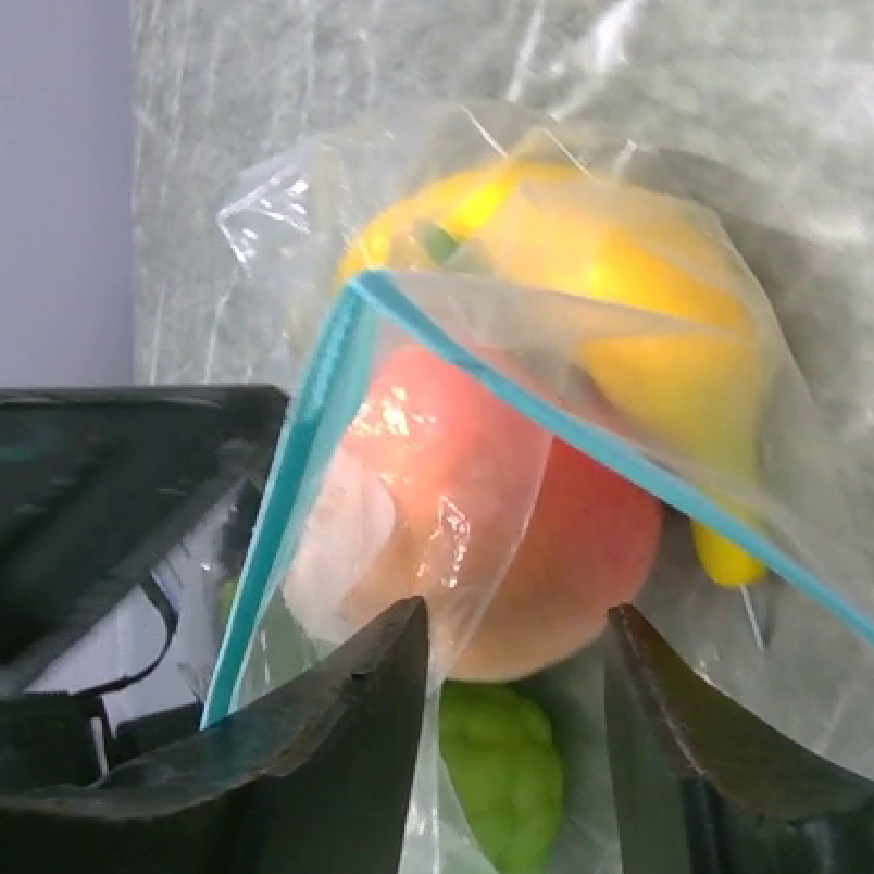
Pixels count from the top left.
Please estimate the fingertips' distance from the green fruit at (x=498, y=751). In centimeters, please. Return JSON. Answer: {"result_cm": 8.3}
